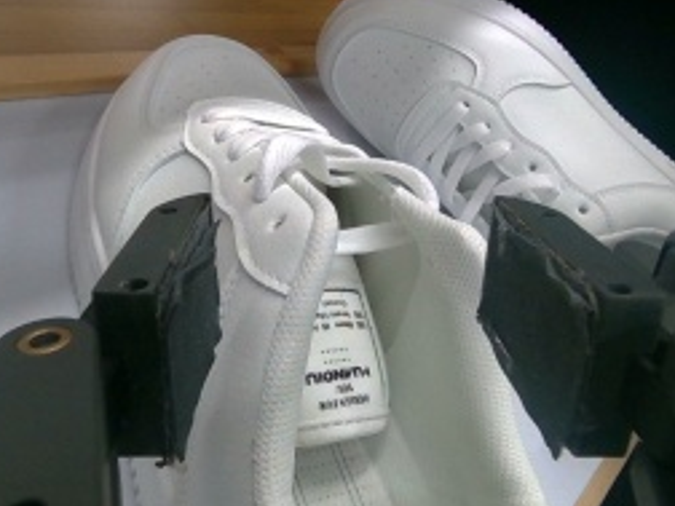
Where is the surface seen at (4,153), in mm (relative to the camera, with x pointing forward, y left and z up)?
(237, 140, 41)

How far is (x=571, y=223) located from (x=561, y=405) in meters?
0.031

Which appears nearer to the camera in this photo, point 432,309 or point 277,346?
point 277,346

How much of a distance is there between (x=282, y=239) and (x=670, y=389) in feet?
0.263

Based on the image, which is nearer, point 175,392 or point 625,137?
point 175,392

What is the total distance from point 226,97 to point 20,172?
0.094 metres

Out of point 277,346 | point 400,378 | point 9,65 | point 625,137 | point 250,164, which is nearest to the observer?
point 277,346

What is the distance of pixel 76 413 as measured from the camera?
0.060 m

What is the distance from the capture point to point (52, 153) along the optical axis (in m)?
0.249

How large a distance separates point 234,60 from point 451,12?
0.131 m

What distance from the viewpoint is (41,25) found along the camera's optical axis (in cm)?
29.5

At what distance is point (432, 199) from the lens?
0.175 metres

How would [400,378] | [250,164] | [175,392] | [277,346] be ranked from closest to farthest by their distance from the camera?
[175,392] < [277,346] < [250,164] < [400,378]

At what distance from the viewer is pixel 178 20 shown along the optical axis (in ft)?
1.180

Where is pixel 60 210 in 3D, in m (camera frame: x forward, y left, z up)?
(0.232, 0.113, 0.017)

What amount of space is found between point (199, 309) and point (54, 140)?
0.664 feet

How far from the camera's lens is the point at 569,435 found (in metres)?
0.086

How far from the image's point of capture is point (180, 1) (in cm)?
37.7

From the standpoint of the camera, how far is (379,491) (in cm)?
18.4

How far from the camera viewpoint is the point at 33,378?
6.5cm

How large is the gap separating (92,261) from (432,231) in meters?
0.117

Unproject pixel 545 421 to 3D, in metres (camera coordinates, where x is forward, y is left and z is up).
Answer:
(0.093, -0.033, -0.027)
